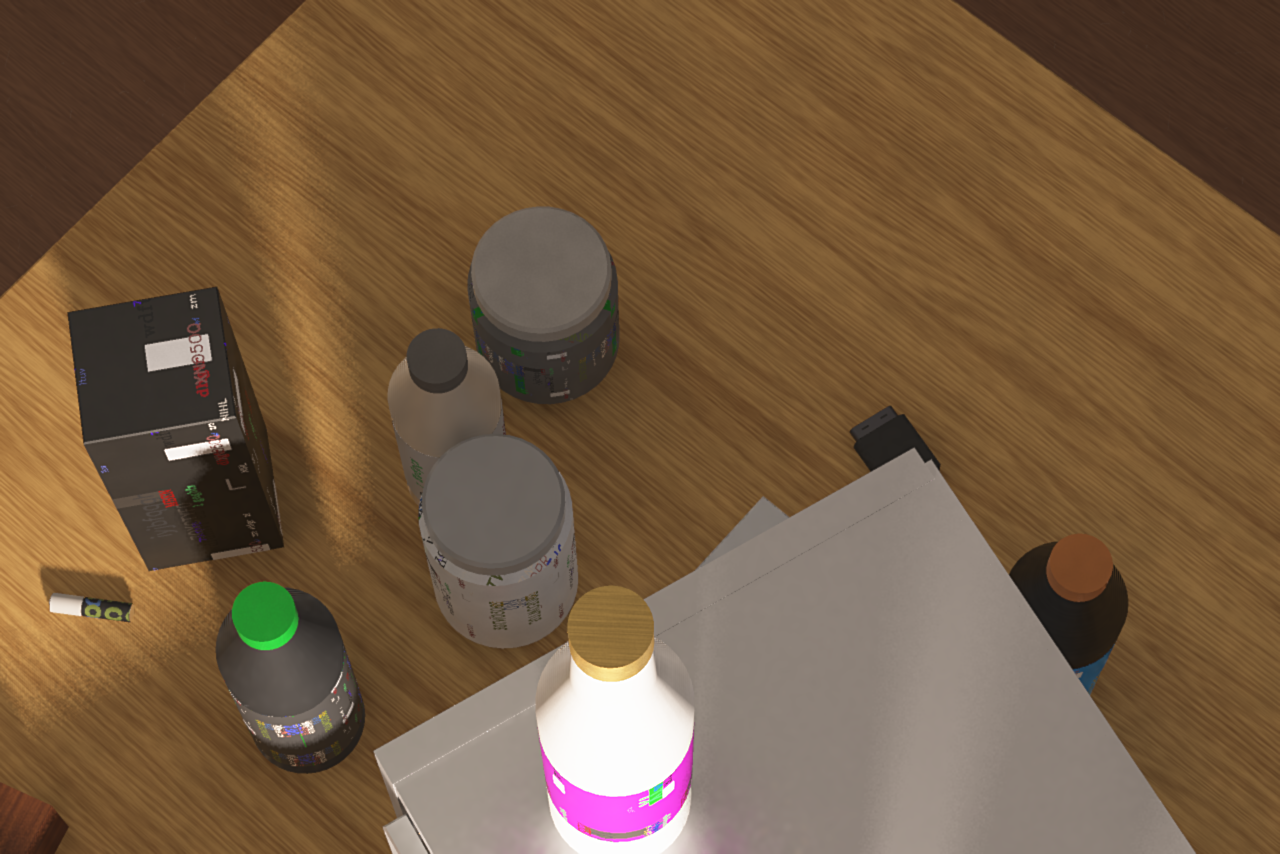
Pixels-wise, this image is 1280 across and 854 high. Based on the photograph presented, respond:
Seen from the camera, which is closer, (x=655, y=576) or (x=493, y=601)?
(x=493, y=601)

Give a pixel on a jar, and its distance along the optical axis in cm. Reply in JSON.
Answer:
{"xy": [499, 540], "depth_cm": 141.4}

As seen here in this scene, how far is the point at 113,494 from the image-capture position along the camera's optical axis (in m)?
1.437

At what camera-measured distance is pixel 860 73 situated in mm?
1658

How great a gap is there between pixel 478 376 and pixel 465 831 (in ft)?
1.044

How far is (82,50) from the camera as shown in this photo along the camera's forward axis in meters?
2.402

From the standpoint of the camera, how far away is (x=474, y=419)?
1.446 metres

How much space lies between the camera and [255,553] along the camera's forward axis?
155.1 centimetres

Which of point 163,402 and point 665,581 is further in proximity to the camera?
point 665,581

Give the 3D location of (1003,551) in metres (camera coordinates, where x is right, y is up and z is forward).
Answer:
(0.198, -0.068, 1.548)

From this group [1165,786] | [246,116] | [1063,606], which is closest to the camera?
[1063,606]

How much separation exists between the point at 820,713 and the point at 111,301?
579 mm

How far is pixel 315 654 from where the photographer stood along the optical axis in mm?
1380

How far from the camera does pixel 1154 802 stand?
3.919ft

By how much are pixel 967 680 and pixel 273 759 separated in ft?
1.439

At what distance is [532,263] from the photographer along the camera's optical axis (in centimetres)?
150.6

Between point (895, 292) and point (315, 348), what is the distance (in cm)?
32.8

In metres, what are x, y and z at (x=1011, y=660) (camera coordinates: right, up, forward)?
(0.159, -0.100, 1.218)
